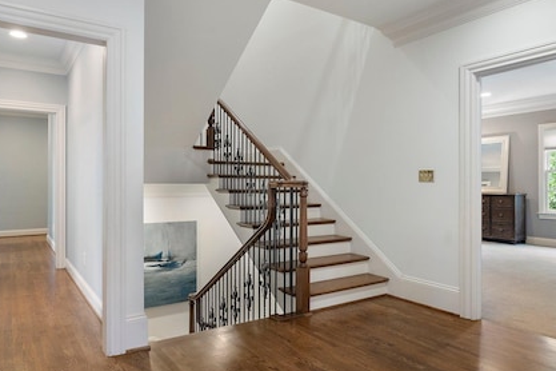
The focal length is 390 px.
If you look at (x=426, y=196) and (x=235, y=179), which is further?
(x=235, y=179)

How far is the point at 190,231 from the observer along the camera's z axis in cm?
599

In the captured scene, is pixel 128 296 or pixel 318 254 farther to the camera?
pixel 318 254

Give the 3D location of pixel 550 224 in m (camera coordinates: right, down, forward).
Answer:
(5.20, 0.75, 7.85)

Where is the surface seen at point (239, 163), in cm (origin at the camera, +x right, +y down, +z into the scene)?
(-51, -29, 508)

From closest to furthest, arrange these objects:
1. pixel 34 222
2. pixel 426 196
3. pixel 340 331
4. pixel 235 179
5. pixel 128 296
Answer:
1. pixel 128 296
2. pixel 340 331
3. pixel 426 196
4. pixel 235 179
5. pixel 34 222

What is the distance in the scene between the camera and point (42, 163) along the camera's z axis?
8188mm

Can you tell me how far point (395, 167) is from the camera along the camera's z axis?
13.5 ft

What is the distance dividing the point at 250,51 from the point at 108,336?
480 centimetres

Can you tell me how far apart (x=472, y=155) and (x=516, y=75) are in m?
3.76

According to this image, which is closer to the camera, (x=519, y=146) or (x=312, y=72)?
(x=312, y=72)

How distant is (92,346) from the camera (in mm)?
2736

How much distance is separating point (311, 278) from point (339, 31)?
9.61 feet

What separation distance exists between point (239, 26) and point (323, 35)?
5.85 feet

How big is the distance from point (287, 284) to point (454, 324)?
4.73 feet

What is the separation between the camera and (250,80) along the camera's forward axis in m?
6.20

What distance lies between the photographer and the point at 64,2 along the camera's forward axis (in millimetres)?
2405

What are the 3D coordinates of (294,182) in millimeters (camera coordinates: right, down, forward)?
(139, -32, 3606)

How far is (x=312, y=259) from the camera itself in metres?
4.26

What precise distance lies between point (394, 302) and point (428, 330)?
731 millimetres

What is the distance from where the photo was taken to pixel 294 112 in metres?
5.57

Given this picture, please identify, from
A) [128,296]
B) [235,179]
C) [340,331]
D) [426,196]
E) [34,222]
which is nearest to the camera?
[128,296]

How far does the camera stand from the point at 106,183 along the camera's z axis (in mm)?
2570
